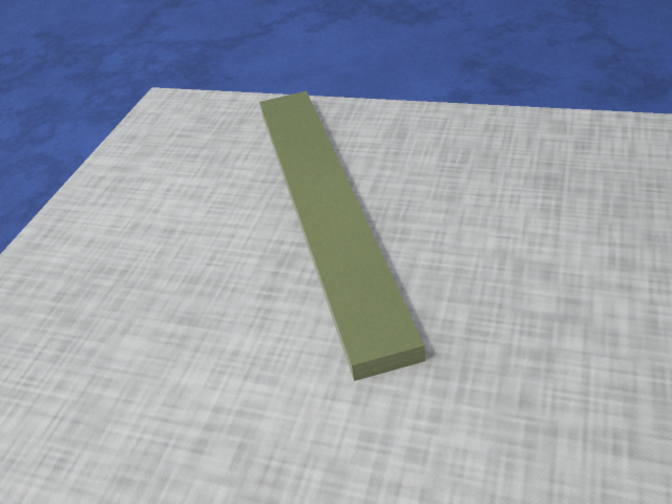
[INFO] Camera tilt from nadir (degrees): 48
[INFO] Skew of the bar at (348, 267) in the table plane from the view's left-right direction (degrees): 76
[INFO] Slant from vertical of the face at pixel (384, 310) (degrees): 90
